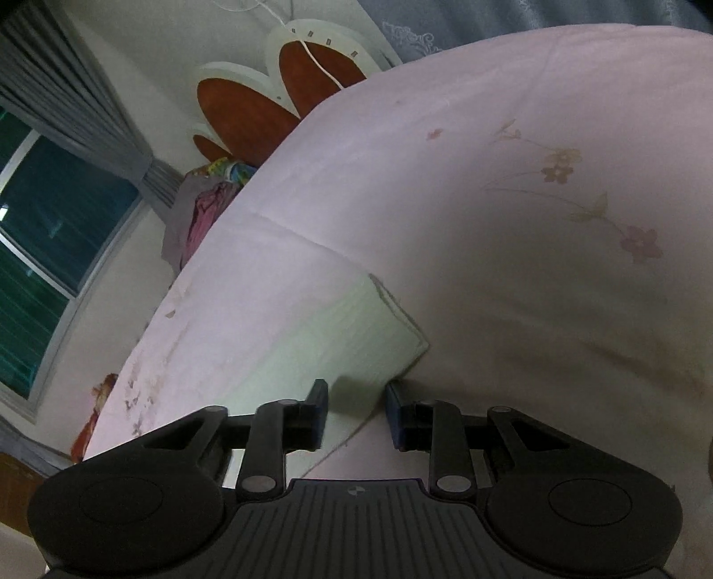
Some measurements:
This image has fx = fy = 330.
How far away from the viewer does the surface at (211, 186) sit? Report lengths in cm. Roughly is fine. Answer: The surface at (211, 186) sits about 109 cm away.
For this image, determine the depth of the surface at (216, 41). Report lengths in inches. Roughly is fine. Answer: 27 in from the camera.
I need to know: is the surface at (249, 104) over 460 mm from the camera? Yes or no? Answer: Yes
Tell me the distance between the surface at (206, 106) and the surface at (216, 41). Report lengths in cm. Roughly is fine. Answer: My estimate is 39 cm.
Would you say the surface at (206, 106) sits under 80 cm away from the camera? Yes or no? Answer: No
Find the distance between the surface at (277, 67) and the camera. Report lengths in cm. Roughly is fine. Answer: About 67 cm.
